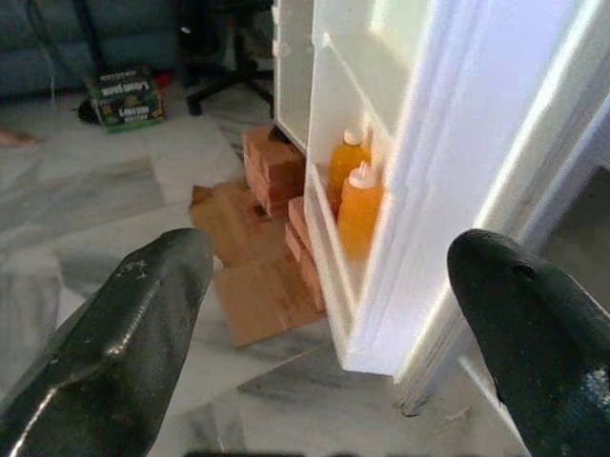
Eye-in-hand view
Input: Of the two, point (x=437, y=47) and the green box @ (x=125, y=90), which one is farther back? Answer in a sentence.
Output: Between the green box @ (x=125, y=90) and point (x=437, y=47), the one that lies farther from the camera is the green box @ (x=125, y=90).
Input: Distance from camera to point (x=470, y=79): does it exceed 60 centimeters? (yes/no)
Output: no
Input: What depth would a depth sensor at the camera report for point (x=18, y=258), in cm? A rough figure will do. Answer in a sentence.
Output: The depth of point (x=18, y=258) is 102 centimeters.
